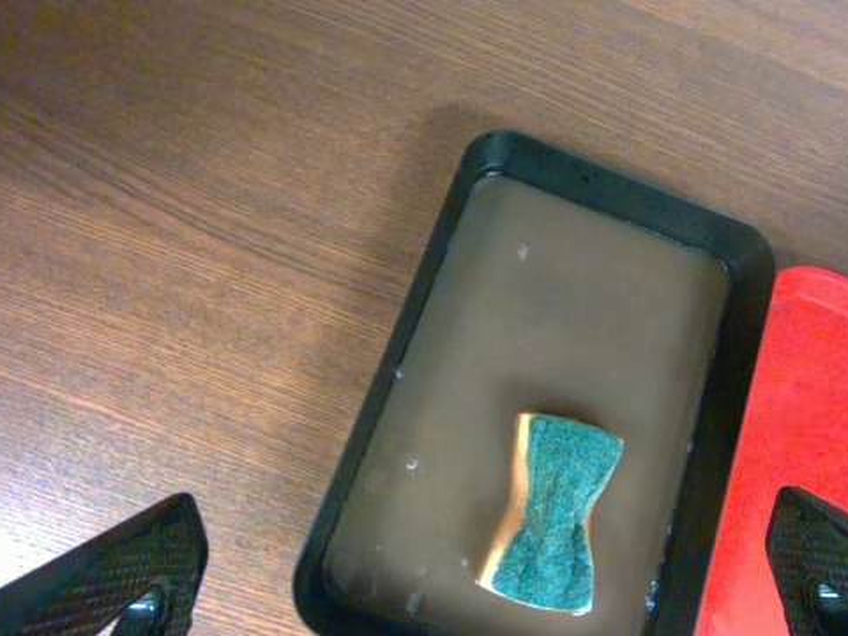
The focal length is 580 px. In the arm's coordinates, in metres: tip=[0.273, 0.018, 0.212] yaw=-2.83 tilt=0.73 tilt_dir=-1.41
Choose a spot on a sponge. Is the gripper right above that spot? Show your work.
Sponge: pixel (555, 513)
Going straight down, the gripper lands at: (437, 488)
Error right in the image ≈ 0.059 m
Error up in the image ≈ -0.010 m
Image right, in the arm's axes = (cos(yaw), sin(yaw)) = (cos(-2.83), sin(-2.83)) = (-0.952, -0.307)
Image up, in the arm's axes = (-sin(yaw), cos(yaw)) = (0.307, -0.952)
Move = error right * image right + error up * image up = 0.059 * (-0.952, -0.307) + (-0.010) * (0.307, -0.952) = (-0.059, -0.009) m
Goal = tip + move = (0.273, 0.018) + (-0.059, -0.009) = (0.214, 0.009) m
Length of the move = sqrt((-0.059)^2 + (-0.009)^2) = 0.060 m
Lined up (within 0.02 m)? 0.060 >= 0.02, so no
